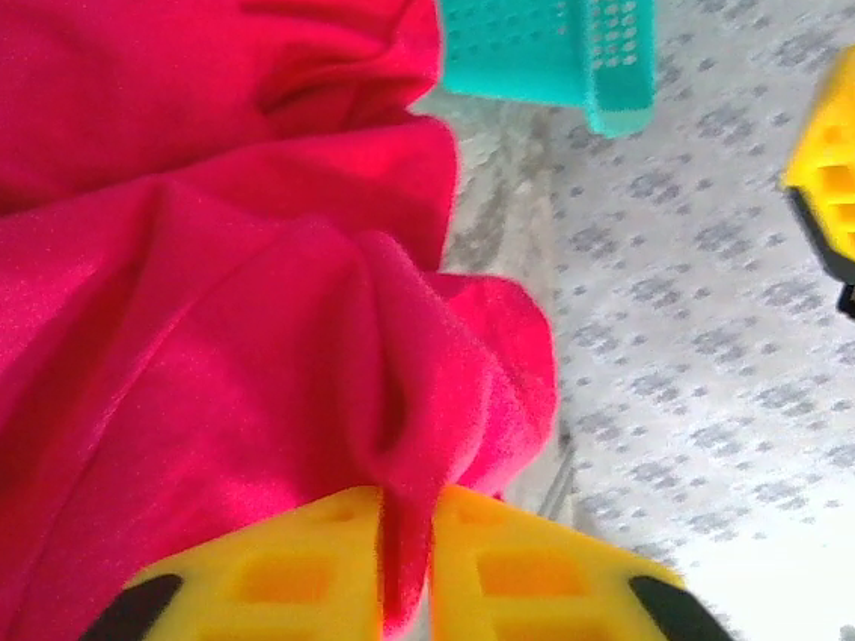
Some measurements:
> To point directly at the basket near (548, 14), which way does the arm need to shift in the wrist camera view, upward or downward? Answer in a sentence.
In the wrist camera frame, the gripper points at the basket by going up.
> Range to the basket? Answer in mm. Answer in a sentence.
The camera sees the basket at a depth of 310 mm.
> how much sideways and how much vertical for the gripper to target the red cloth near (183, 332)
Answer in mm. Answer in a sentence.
The end effector points straight at the red cloth after shifting 42 mm left and 17 mm up.
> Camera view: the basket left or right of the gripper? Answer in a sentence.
The side of the gripper that the basket is on is the right.
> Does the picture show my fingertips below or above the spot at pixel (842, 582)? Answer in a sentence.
The fingertips appear above the spot at pixel (842, 582) in the picture.
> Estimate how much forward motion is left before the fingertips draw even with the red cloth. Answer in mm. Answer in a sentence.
Depth-wise, along the approach, the red cloth lies in front of the fingers by 29 mm.
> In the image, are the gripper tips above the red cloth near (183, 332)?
No.
